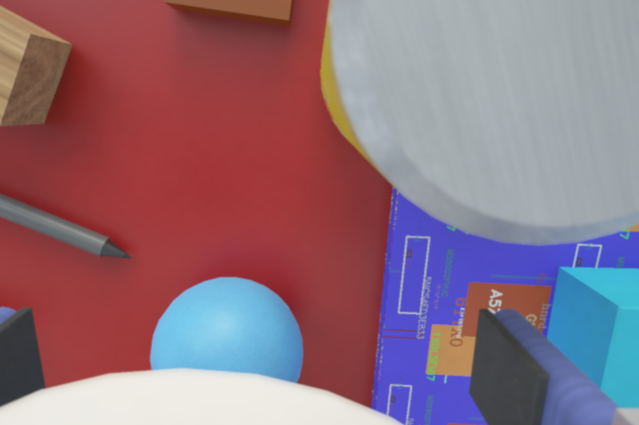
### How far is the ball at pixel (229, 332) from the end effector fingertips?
Looks like 3.9 centimeters.

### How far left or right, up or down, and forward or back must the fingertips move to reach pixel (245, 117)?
Should be 1.0 centimeters to the left, 5.4 centimeters up and 8.5 centimeters forward.

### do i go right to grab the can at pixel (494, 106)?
Yes

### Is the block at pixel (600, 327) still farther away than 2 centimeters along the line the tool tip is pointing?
Yes

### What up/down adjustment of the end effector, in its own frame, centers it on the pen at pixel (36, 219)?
You need 1.5 centimeters up.

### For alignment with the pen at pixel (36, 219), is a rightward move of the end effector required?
No

